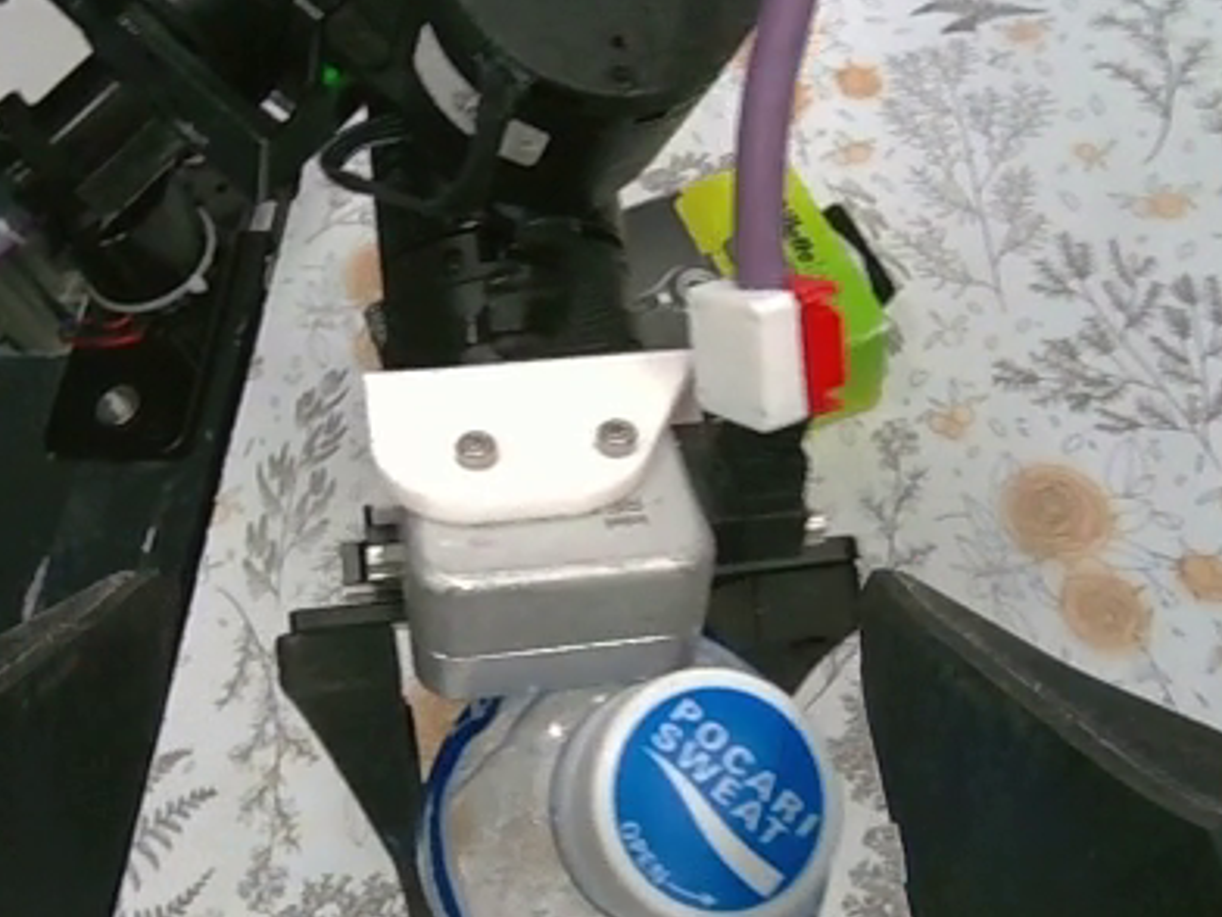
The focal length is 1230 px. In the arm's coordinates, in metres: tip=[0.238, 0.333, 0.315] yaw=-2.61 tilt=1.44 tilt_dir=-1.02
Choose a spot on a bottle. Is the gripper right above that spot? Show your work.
Bottle: pixel (484, 893)
Where the gripper would land: (534, 661)
Error right in the image ≈ -0.011 m
Error up in the image ≈ -0.026 m
Image right, in the arm's axes = (cos(yaw), sin(yaw)) = (cos(-2.61), sin(-2.61)) = (-0.862, -0.507)
Image up, in the arm's axes = (-sin(yaw), cos(yaw)) = (0.507, -0.862)
Move = error right · image right + error up · image up = -0.011 · (-0.862, -0.507) + (-0.026) · (0.507, -0.862) = (-0.004, 0.028) m
Target = tip + move = (0.238, 0.333) + (-0.004, 0.028) = (0.234, 0.361) m
Length of the move = √((-0.004)² + 0.028²) = 0.028 m
Lined up (within 0.02 m)? 0.028 ≥ 0.02, so no
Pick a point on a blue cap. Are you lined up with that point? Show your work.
Blue cap: pixel (699, 809)
Where the gripper would land: (534, 661)
Error right in the image ≈ 0.021 m
Error up in the image ≈ -0.026 m
Image right, in the arm's axes = (cos(yaw), sin(yaw)) = (cos(-2.61), sin(-2.61)) = (-0.862, -0.507)
Image up, in the arm's axes = (-sin(yaw), cos(yaw)) = (0.507, -0.862)
Move = error right · image right + error up · image up = 0.021 · (-0.862, -0.507) + (-0.026) · (0.507, -0.862) = (-0.031, 0.012) m
Target = tip + move = (0.238, 0.333) + (-0.031, 0.012) = (0.207, 0.345) m
Length of the move = √((-0.031)² + 0.012²) = 0.033 m
Lined up (within 0.02 m)? 0.033 ≥ 0.02, so no
